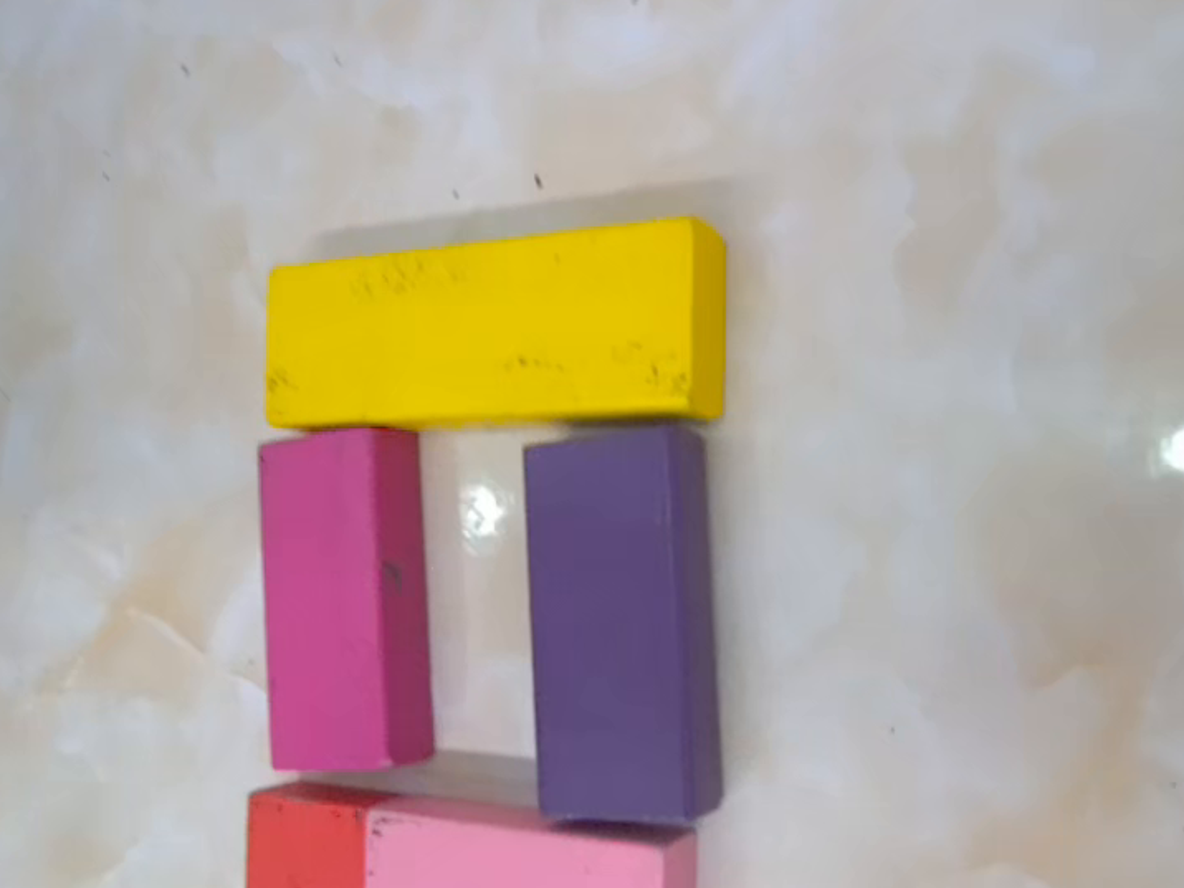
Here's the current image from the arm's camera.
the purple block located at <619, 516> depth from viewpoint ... 7.3 inches.
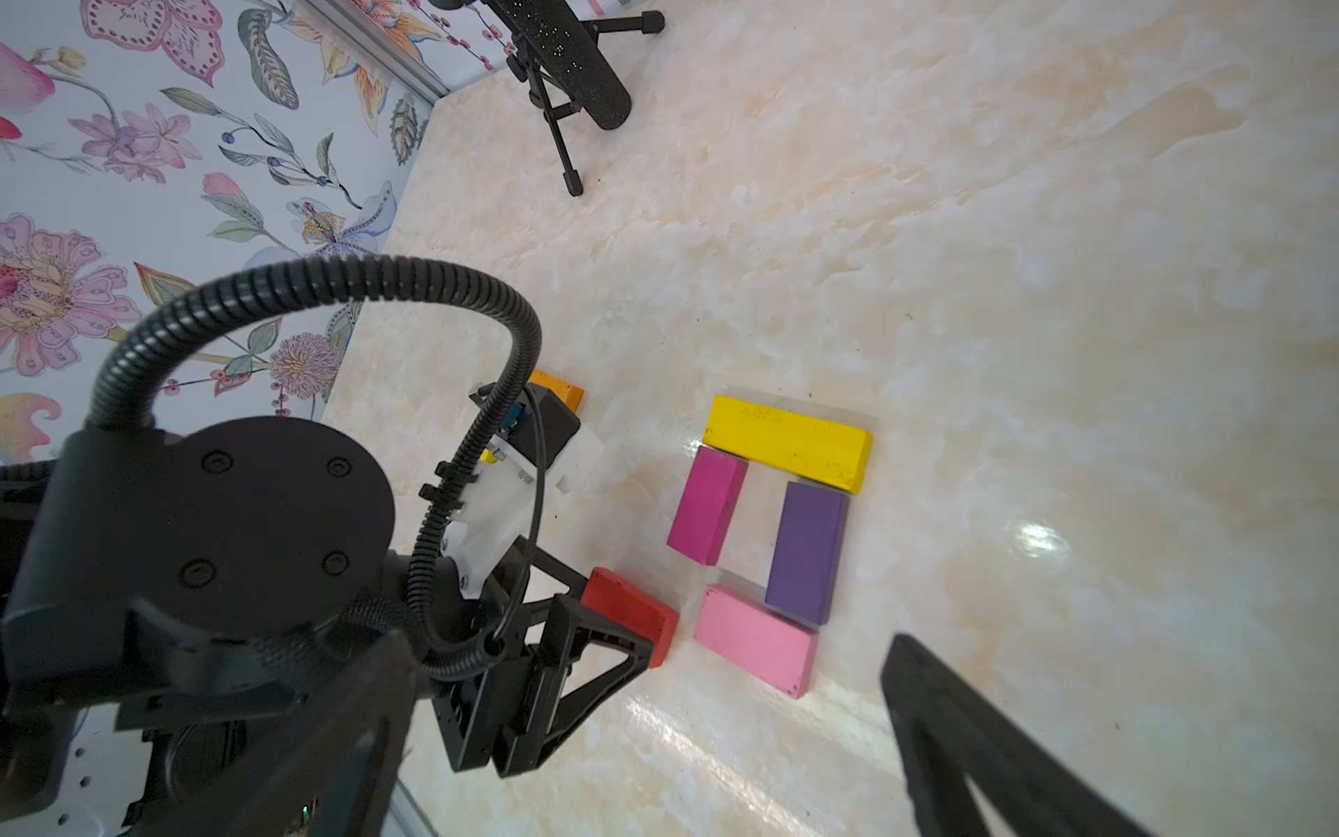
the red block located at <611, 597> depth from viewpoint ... 11.5 inches.
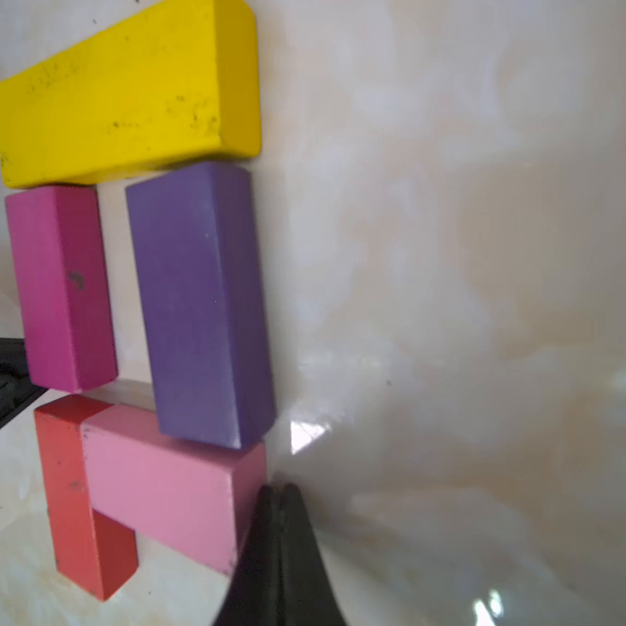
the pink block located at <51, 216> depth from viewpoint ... 4.4 inches.
